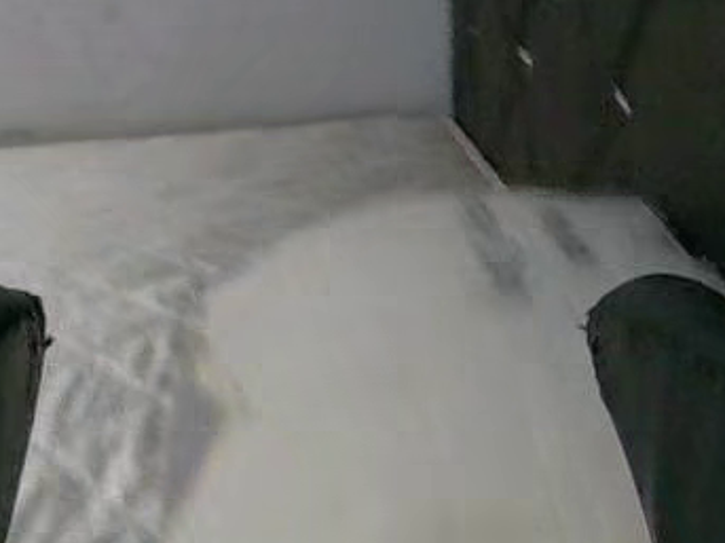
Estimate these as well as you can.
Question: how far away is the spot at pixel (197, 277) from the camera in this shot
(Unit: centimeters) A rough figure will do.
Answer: 83 cm.

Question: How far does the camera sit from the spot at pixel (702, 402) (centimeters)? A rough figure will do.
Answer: 9 cm.

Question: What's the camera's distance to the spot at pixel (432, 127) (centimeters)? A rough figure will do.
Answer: 127 cm.

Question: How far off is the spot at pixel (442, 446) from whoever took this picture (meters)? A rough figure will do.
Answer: 0.30 m.

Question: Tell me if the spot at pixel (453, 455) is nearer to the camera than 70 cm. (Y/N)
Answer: Y.

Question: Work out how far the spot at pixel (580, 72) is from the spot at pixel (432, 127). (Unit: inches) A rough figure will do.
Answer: 21 in.

